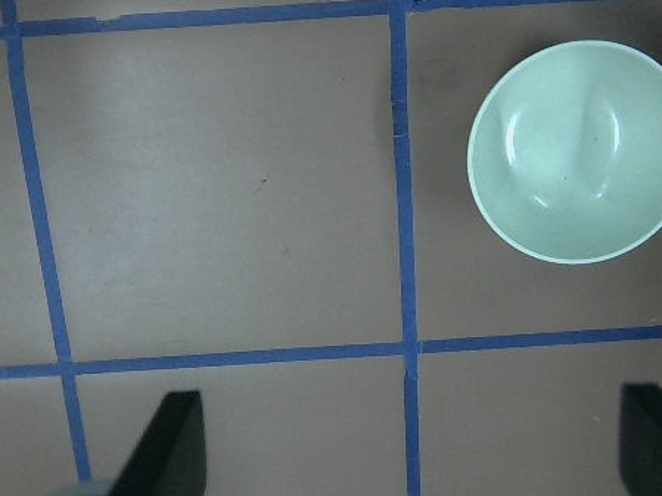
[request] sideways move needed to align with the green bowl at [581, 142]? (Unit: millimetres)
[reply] 135 to the right
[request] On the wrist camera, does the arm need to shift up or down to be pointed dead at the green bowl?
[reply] up
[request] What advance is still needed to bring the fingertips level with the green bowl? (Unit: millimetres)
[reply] 298
